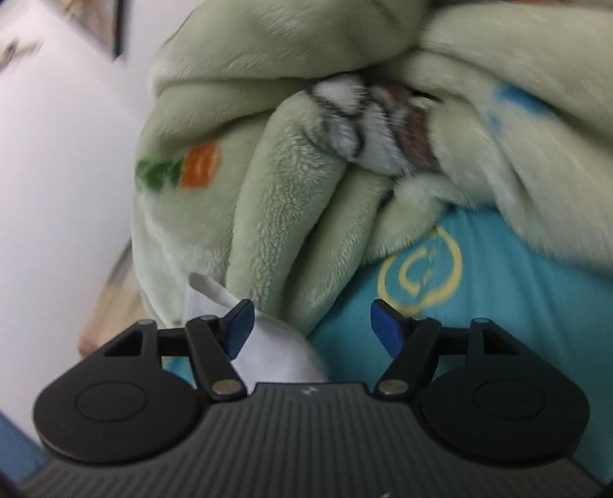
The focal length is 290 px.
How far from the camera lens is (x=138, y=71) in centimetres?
73.4

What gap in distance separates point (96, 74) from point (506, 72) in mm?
1474

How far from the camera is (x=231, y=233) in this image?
0.214 metres

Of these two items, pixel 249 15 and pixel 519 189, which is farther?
pixel 249 15

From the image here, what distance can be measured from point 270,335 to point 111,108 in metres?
1.268

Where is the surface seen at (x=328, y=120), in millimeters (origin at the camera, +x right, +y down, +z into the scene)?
(11, -77, 175)

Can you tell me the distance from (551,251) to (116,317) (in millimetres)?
874

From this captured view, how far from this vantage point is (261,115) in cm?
21.1

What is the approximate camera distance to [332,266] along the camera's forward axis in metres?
0.216

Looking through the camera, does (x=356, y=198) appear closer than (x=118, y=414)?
No

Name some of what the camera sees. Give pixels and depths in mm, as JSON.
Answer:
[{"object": "blanket", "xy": [307, 172], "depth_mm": 188}, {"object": "sleeve", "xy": [276, 353], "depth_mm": 164}]

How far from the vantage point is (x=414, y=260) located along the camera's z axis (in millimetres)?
195

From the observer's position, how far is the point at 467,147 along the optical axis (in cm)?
14.1

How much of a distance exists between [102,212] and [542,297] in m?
1.183

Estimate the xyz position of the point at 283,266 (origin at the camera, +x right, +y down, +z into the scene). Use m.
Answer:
(-0.020, 0.020, 0.202)

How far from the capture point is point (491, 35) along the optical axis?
3.52 inches

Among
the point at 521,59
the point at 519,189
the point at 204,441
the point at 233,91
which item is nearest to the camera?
the point at 204,441

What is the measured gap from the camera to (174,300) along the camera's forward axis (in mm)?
242
